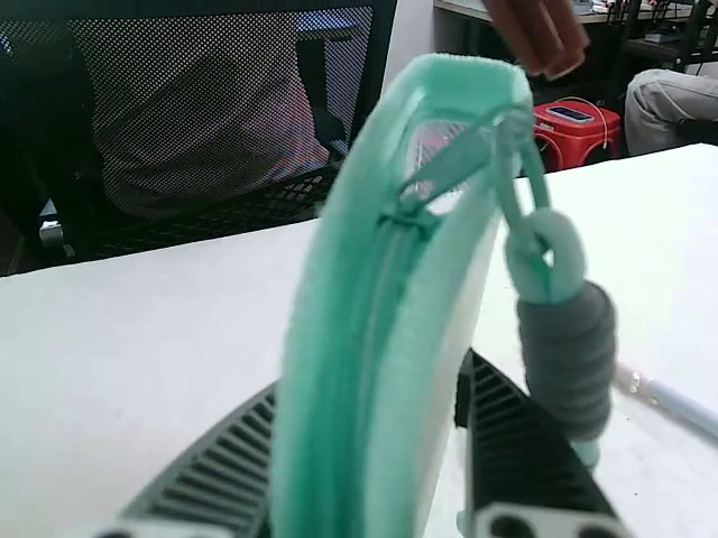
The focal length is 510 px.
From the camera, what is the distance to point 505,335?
1.279ft

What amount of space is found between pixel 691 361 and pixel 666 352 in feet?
0.052

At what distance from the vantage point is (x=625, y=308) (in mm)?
406

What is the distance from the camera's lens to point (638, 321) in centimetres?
39.4

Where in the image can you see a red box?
[572, 117]

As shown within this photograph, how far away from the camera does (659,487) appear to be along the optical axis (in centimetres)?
28.2

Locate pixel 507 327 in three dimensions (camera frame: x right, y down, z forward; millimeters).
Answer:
(123, 51, 396)

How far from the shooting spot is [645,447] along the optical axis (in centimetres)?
30.2

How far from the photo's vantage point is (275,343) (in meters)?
0.372

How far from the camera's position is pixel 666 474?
0.946 ft

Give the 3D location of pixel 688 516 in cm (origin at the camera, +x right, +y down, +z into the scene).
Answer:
(18.1, 13.6, 26.9)

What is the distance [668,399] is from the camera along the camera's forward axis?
325mm
